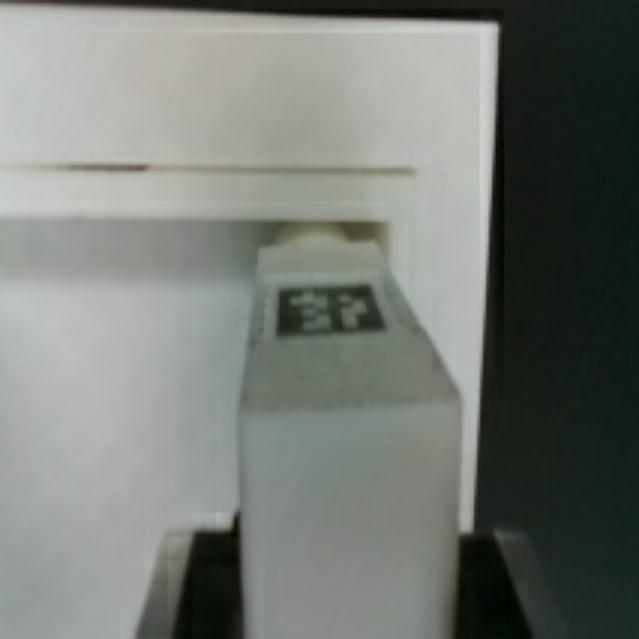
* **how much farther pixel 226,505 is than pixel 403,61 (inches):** 1.7
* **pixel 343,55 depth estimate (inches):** 4.8
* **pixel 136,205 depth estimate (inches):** 4.9
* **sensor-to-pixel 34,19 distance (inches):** 4.6
